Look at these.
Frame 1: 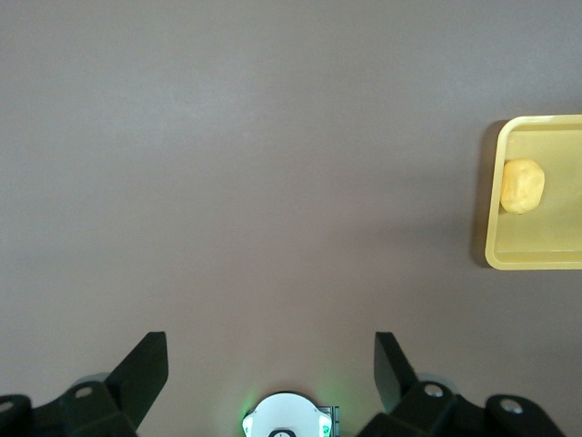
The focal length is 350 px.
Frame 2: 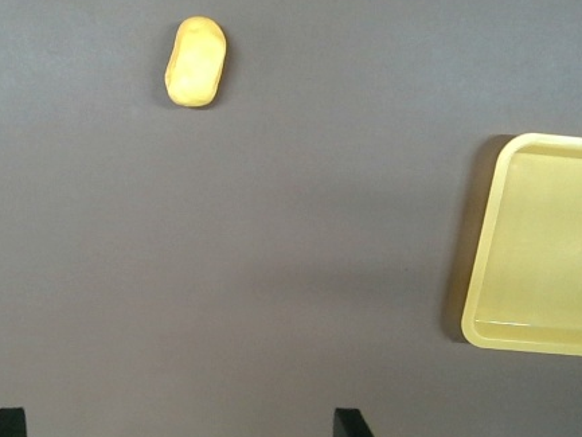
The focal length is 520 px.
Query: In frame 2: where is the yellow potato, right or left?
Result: left
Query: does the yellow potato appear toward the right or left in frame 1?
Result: right
